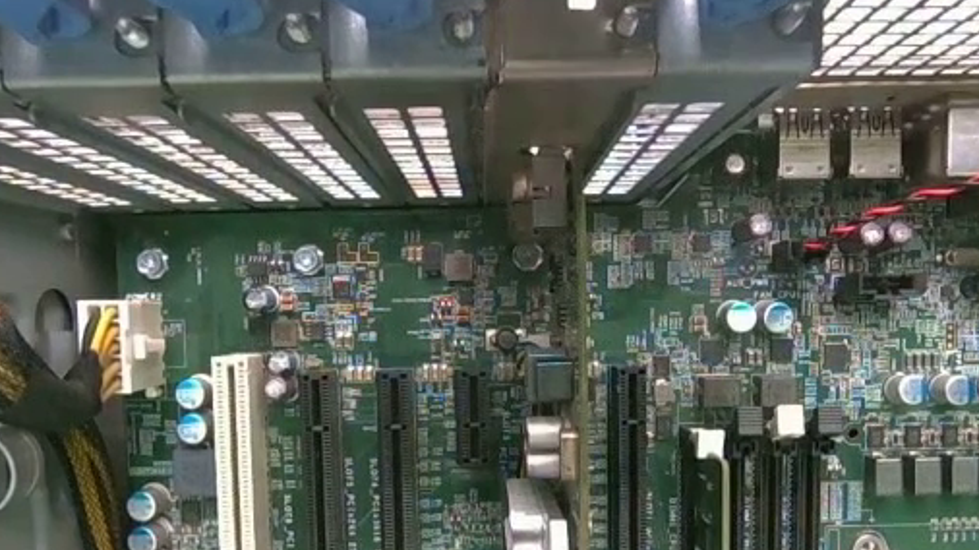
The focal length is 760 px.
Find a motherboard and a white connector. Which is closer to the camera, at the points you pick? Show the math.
Motherboard: at (852, 450), depth ≈ 20.7 cm
White connector: at (142, 343), depth ≈ 18.6 cm
Comparison: 18.6 < 20.7
Closer to the camera: white connector
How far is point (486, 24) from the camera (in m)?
0.095
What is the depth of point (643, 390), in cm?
20.2
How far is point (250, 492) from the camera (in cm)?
19.6
